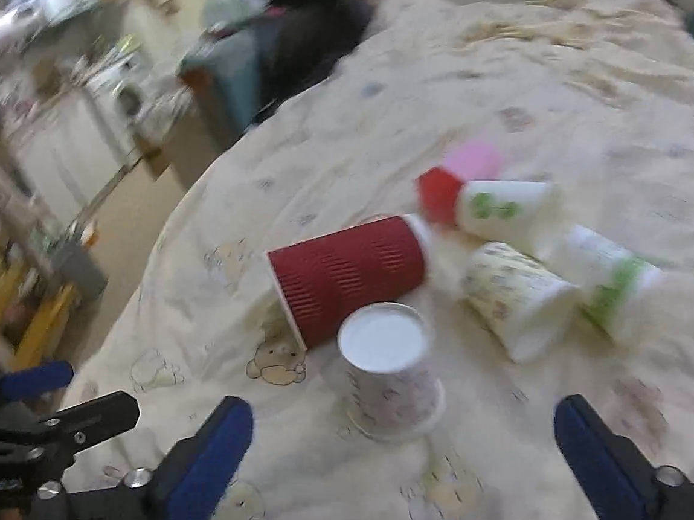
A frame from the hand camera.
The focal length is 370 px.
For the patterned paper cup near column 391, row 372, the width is 4.8 centimetres.
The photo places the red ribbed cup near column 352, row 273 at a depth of 27.7 centimetres.
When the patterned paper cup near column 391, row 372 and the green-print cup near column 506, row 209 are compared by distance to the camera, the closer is the patterned paper cup.
